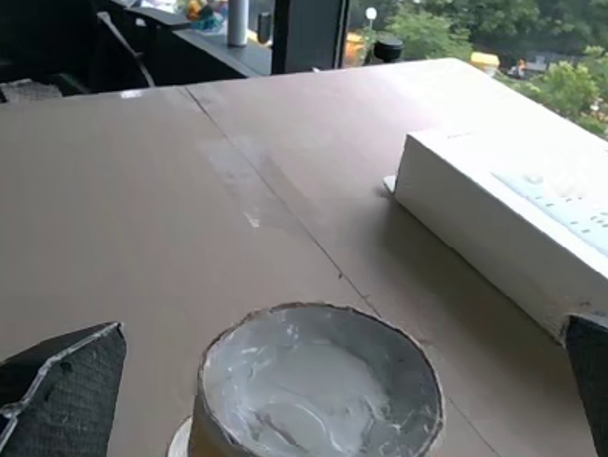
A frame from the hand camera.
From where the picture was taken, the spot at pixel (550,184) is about 42.6 cm away.
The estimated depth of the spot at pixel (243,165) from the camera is 55.6 cm.
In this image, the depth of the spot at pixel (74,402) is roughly 8.0 cm.
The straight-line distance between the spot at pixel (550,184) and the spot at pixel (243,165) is 26.0 cm.
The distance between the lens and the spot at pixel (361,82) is 77.4 cm.
